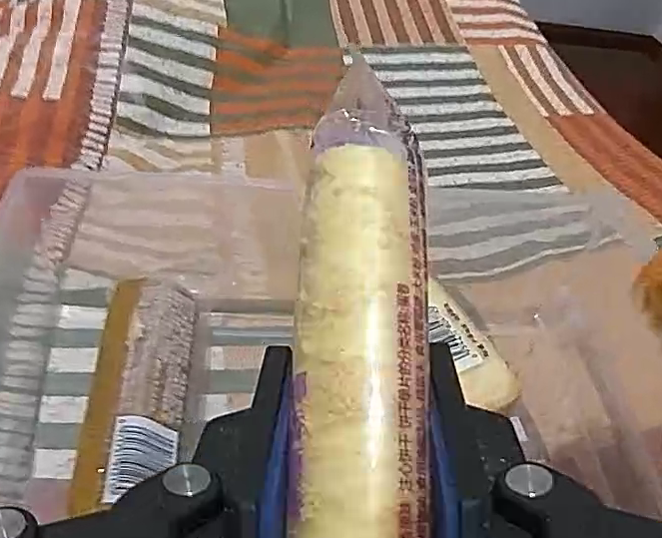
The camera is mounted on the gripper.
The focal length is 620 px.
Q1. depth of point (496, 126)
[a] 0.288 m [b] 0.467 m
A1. b

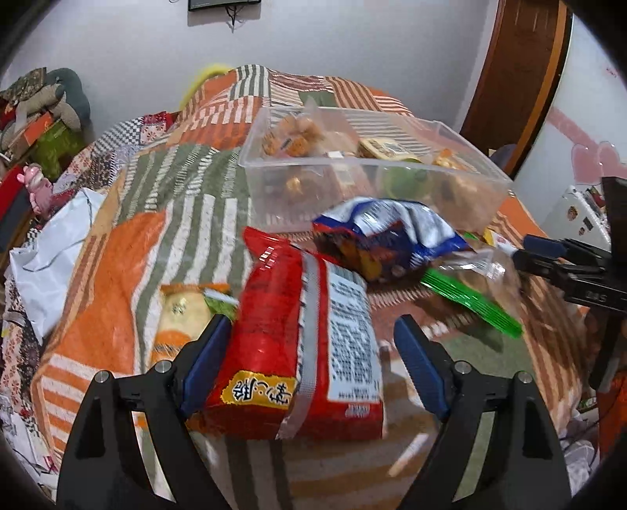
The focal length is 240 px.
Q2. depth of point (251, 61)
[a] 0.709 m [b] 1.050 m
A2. b

